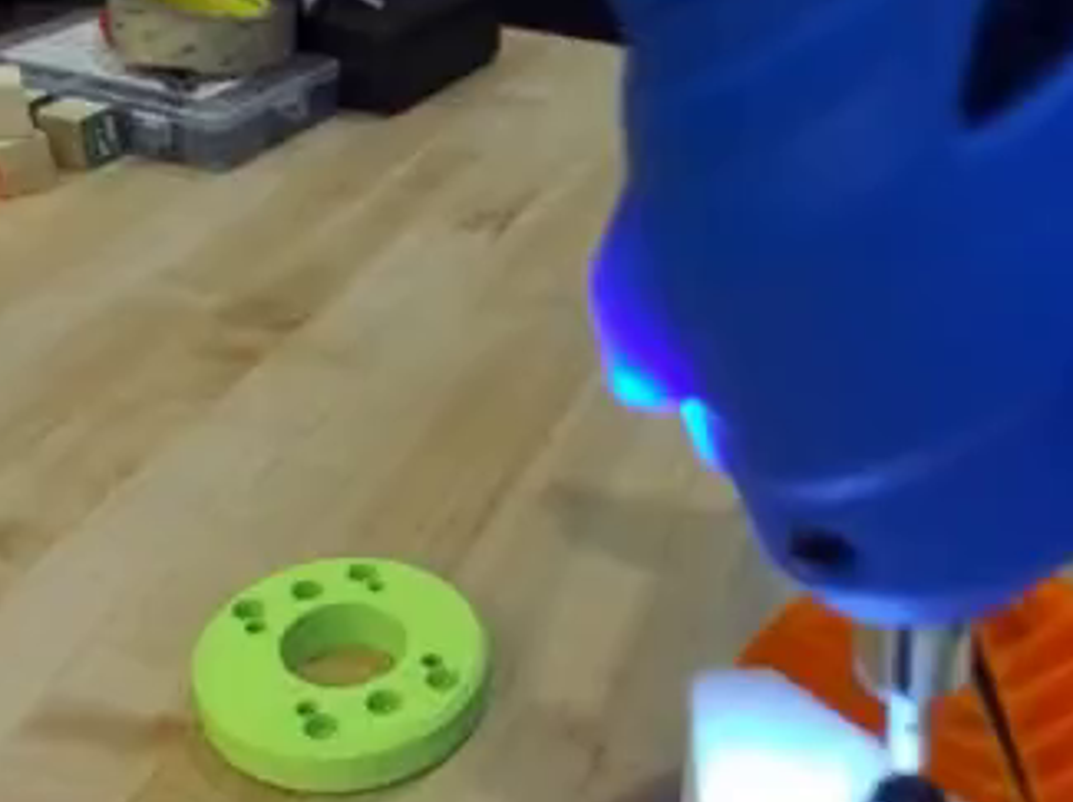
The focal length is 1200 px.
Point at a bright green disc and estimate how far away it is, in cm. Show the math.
Location: (348, 727)
Edge pixels: (193, 674), (486, 674)
Span in pixels = 486 - 193 = 293 px
Physical span ≈ 8.6 cm
Distance = focal length * physical span / span in pixels = 1200 * 8.6 / 293 = 35.2 cm
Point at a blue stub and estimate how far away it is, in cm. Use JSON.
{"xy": [922, 84], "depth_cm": 7.3}
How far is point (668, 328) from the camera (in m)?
0.089
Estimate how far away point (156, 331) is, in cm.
54.7
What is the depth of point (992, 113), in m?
0.074
